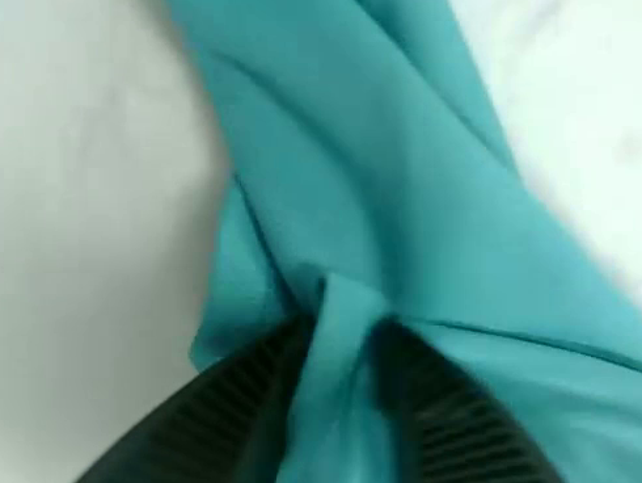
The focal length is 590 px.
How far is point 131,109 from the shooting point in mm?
124

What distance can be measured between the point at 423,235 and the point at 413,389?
3.1cm

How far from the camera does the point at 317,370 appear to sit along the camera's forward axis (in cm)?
12.6

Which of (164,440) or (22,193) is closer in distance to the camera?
(164,440)

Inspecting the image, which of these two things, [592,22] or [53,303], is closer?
[592,22]

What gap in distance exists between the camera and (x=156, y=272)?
0.131m

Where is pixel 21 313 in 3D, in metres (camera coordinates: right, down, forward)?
(-0.067, 0.016, 0.136)

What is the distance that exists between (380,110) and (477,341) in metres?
0.051

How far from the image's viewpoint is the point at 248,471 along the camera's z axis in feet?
0.299

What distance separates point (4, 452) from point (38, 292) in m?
0.042

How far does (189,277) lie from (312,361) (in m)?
0.033

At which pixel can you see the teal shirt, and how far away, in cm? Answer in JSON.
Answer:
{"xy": [353, 187], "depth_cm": 12.1}

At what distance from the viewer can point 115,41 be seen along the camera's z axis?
12.2 centimetres

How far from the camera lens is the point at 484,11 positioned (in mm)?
114

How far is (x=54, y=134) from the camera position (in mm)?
127

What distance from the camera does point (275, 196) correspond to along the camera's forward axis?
12.2 cm

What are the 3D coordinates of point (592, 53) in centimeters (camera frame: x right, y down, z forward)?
(5.3, -3.7, 11.4)
